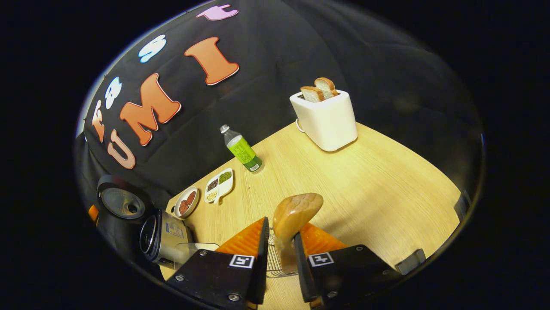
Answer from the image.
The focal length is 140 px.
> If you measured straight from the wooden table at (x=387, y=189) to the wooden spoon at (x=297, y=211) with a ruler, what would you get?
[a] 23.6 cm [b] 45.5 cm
a
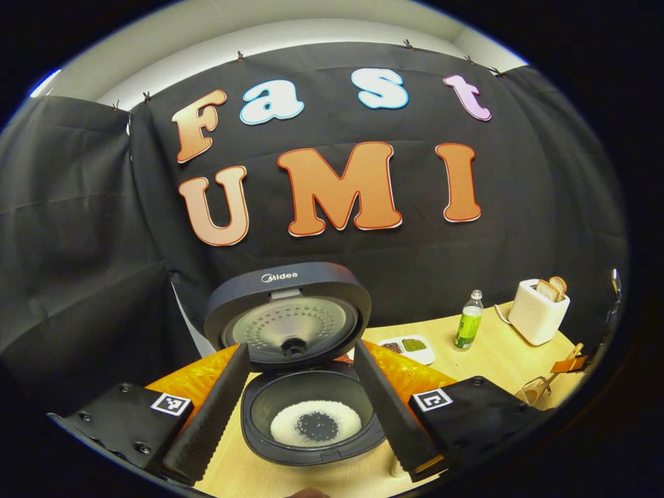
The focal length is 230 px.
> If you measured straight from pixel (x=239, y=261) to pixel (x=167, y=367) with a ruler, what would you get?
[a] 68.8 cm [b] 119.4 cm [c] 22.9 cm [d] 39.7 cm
a
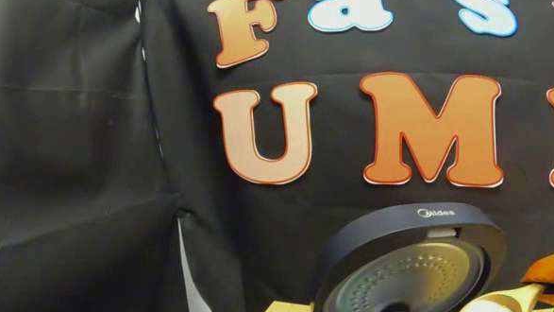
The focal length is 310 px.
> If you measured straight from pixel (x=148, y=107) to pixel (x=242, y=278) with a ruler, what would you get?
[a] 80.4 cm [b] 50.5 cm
a
